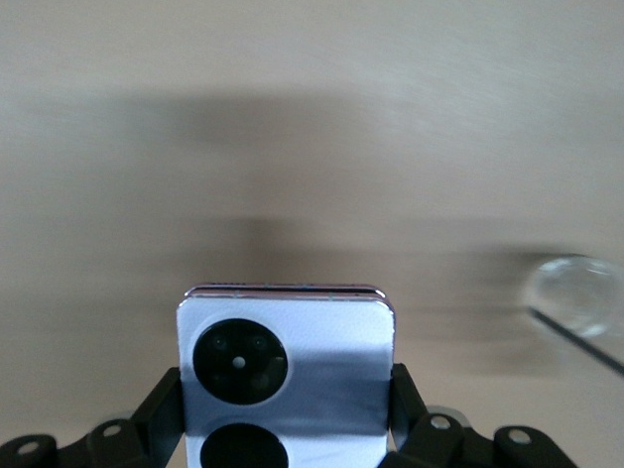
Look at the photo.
**Where in the image do you see the phone, and how far from the camera (in mm)? Not visible? Then just say 'n/a'.**
(x=288, y=365), 133 mm

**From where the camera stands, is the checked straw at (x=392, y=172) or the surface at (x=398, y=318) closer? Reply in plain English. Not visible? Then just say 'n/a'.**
n/a

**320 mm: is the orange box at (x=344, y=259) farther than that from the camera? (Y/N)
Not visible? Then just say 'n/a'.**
n/a

